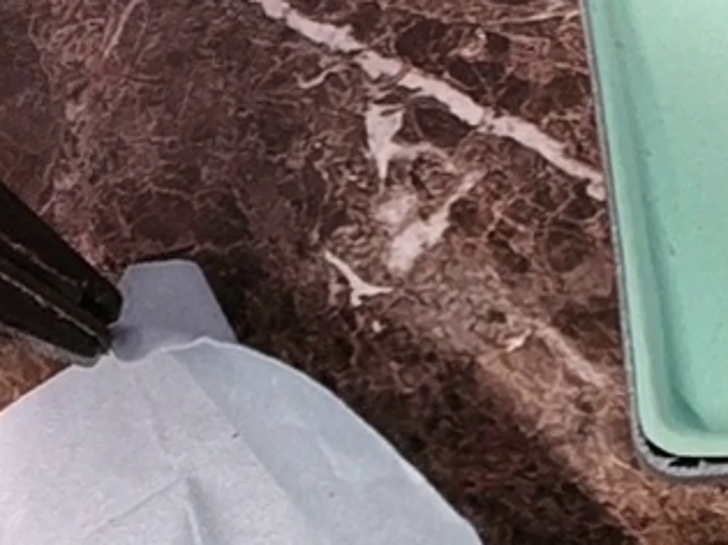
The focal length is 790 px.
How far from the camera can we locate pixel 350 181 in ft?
0.579

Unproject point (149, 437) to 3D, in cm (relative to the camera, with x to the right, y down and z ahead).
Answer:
(-4.6, 3.5, 16.3)

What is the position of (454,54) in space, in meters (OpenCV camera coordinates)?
(0.021, -0.052, 0.182)

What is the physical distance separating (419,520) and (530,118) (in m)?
0.089

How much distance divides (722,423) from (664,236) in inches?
1.49

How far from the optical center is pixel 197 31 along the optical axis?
0.216 metres

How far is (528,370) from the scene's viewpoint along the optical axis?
5.73 inches

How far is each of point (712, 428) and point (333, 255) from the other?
86mm

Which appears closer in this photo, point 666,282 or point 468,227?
point 666,282

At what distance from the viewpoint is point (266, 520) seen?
145mm

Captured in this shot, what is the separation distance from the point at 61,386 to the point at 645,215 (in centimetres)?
13.5

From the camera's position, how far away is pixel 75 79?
0.745 feet

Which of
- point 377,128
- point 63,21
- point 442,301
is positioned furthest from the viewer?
point 63,21

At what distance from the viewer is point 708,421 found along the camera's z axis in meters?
0.126

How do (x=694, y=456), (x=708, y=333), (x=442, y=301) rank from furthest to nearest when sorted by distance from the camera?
(x=442, y=301) > (x=708, y=333) > (x=694, y=456)

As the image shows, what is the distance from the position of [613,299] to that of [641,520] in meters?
0.042

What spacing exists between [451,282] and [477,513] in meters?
0.046

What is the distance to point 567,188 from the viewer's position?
0.158 meters

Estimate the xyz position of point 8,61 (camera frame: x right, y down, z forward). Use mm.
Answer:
(-120, -73, 246)

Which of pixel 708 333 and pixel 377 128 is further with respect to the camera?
pixel 377 128

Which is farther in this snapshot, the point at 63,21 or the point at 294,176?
the point at 63,21

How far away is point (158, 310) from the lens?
172mm

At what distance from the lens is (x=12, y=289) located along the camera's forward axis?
0.361 feet
